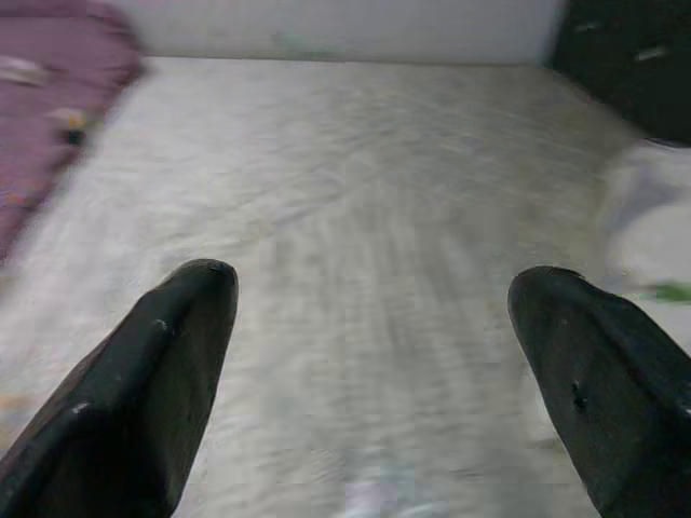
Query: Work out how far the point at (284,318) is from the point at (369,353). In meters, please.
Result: Approx. 0.117 m.
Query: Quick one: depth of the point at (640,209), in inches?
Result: Approx. 23.0 in.
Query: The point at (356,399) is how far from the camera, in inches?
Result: Approx. 18.7 in.
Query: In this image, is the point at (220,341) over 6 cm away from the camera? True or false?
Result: True.
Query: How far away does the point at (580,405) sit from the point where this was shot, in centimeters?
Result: Approx. 7.6 cm.
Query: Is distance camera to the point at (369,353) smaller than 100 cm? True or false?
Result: True.
